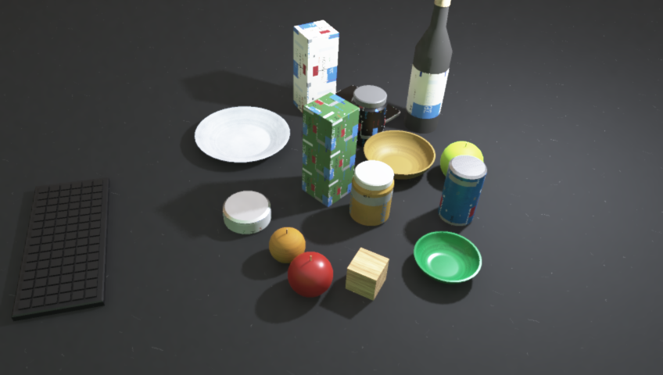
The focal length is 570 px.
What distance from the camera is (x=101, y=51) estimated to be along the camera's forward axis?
147.2cm

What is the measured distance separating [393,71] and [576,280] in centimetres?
72.4

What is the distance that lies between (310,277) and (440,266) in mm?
239

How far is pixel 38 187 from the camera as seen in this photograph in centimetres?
105.5

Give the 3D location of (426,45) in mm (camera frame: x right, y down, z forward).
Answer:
(190, -285, 1139)

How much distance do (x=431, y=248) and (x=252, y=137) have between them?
18.22 inches

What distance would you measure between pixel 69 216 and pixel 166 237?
0.573 feet

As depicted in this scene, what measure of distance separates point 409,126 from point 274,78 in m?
0.373

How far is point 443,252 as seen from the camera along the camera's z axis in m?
0.991

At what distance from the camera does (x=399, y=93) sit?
4.542 feet

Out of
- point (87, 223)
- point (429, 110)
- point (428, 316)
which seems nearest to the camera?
point (428, 316)

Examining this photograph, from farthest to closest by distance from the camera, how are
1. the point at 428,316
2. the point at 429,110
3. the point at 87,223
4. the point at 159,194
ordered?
1. the point at 429,110
2. the point at 159,194
3. the point at 87,223
4. the point at 428,316

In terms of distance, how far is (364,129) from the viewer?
1177 mm

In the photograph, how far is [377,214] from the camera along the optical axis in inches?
39.87

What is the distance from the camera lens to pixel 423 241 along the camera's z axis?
98.1 centimetres

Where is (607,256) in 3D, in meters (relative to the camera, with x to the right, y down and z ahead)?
(0.490, 0.123, 1.007)

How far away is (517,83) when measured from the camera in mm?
1443

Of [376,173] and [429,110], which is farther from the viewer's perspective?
[429,110]

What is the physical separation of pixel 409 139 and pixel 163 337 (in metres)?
0.633

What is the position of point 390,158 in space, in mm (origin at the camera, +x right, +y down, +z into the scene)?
(123, -59, 1183)

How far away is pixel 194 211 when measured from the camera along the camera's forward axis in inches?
41.22

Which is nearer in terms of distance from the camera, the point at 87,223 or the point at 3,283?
the point at 3,283
